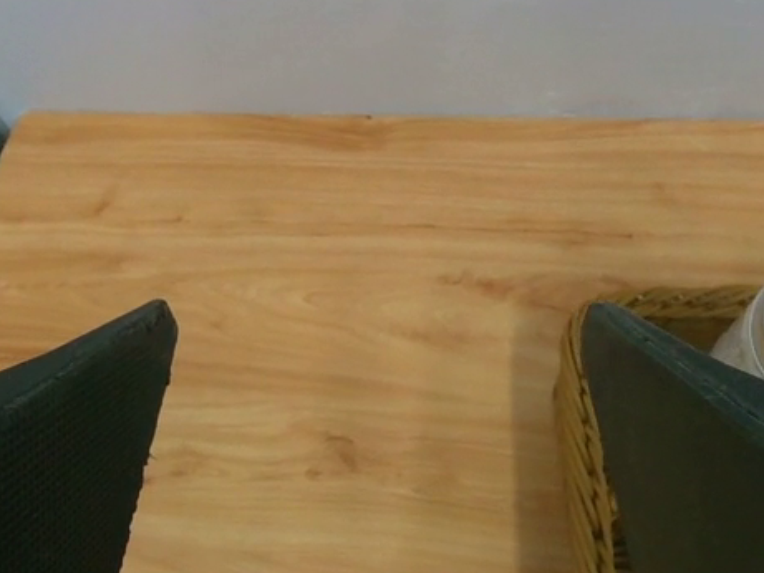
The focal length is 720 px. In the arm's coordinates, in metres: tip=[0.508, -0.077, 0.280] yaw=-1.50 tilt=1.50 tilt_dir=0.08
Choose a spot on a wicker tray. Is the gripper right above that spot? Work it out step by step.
Wicker tray: at (695, 312)
Going straight down, the gripper lands at: (432, 558)
Gap right in the picture ≈ 0.137 m
Gap up in the picture ≈ 0.103 m
Picture right, in the arm's axes = (cos(yaw), sin(yaw)) = (cos(-1.50), sin(-1.50)) = (0.071, -0.997)
Picture up, in the arm's axes = (-sin(yaw), cos(yaw)) = (0.997, 0.071)
Move = gap right · picture right + gap up · picture up = 0.137 · (0.071, -0.997) + 0.103 · (0.997, 0.071) = (0.112, -0.129) m
New position = tip + move = (0.508, -0.077) + (0.112, -0.129) = (0.620, -0.206) m
Length of the move = √(0.112² + (-0.129)²) = 0.171 m
Lined up (within 0.02 m)? 0.171 ≥ 0.02, so no
